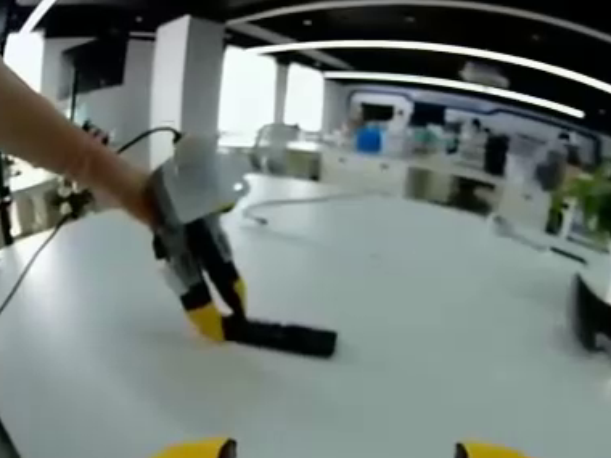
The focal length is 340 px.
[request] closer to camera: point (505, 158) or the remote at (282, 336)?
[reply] The remote at (282, 336).
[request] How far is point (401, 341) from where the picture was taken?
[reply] 36.1 cm.
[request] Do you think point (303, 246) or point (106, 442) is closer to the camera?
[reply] Point (106, 442).
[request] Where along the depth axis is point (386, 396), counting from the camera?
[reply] 27.8 cm.
